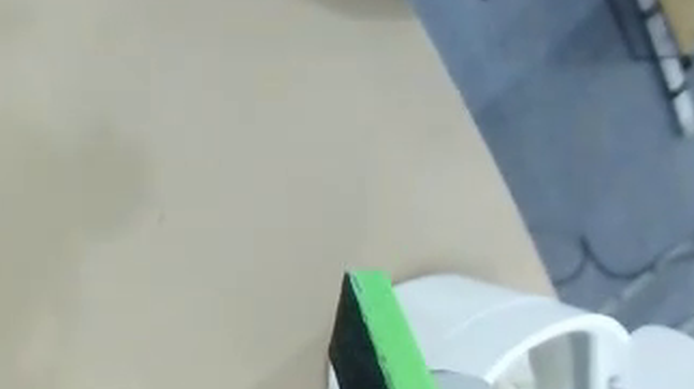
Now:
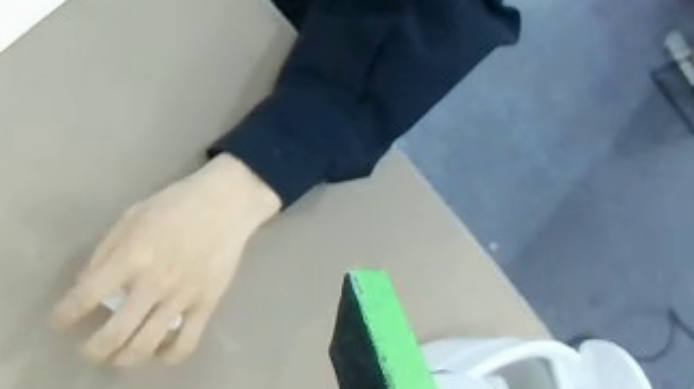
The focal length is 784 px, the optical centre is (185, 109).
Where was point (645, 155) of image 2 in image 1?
[583, 70]
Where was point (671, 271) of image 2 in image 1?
[588, 194]
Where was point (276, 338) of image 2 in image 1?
[239, 252]
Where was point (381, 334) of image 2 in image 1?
on the gripper
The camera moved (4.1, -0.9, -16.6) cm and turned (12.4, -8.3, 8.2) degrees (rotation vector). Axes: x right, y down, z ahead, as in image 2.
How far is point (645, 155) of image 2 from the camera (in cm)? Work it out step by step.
Match in image 1: (583, 70)
Lens distortion: too large to triangulate
Estimated depth: about 167.1 cm
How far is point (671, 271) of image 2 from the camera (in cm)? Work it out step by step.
Match in image 1: (588, 194)
Lens distortion: too large to triangulate
Estimated depth: about 160.6 cm
